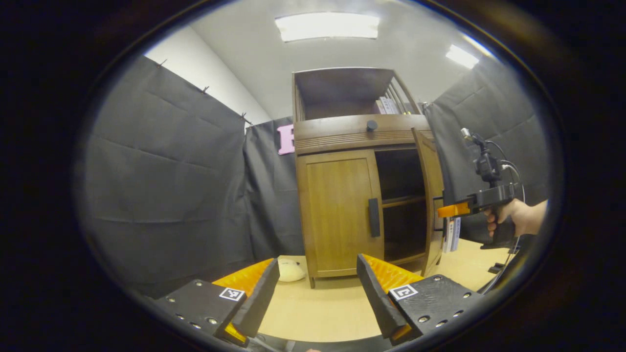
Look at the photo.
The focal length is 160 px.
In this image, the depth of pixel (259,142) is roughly one hundred twenty-nine centimetres.
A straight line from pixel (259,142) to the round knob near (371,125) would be one hundred eight centimetres long.
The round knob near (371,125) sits forty-five centimetres from the camera.
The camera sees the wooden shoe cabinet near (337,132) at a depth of forty-seven centimetres.
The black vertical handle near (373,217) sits forty-one centimetres from the camera.
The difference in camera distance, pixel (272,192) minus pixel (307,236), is seventy-six centimetres.
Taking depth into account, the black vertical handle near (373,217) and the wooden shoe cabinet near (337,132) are thirty-two centimetres apart.
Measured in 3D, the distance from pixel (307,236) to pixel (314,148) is thirty centimetres.
